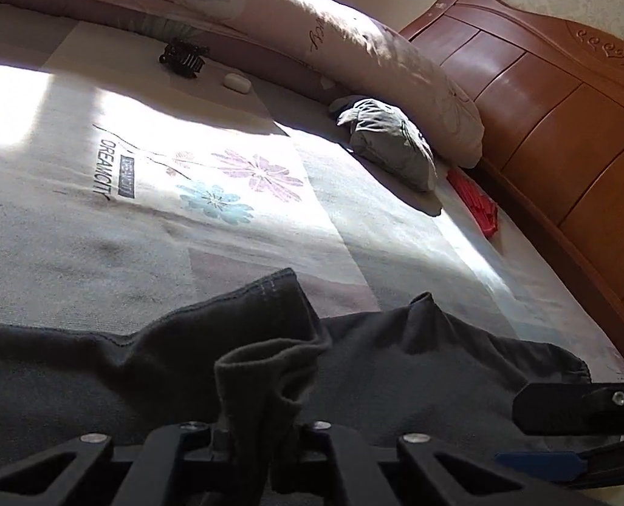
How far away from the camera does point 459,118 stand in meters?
1.09

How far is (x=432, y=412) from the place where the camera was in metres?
0.30

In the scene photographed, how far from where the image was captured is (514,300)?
62.4 cm

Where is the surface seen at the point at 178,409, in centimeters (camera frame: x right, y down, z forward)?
(-5.6, 6.7, 17.9)

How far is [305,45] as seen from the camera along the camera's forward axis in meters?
0.84

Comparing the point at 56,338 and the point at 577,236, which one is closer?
the point at 56,338

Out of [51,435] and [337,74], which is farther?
[337,74]

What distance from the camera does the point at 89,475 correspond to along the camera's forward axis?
0.07m

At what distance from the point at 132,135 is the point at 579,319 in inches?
32.06

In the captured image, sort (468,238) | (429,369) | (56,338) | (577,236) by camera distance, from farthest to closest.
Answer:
(577,236) → (468,238) → (429,369) → (56,338)

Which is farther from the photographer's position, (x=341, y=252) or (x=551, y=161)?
(x=551, y=161)

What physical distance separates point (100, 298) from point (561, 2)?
173.8 cm

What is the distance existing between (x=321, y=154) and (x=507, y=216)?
66.1cm

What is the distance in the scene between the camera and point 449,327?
40.3 centimetres

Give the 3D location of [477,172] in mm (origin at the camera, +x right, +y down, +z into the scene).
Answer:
(481, -239, 1238)

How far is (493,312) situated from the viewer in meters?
0.53

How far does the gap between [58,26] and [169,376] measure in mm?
705

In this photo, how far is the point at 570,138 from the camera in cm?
105.3

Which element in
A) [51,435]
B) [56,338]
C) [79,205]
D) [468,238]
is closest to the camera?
[51,435]

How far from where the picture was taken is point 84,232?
10.55 inches

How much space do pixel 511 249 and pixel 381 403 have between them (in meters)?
0.69

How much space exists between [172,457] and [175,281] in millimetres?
212

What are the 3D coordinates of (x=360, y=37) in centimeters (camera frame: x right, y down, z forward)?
(11.6, -47.0, 90.9)
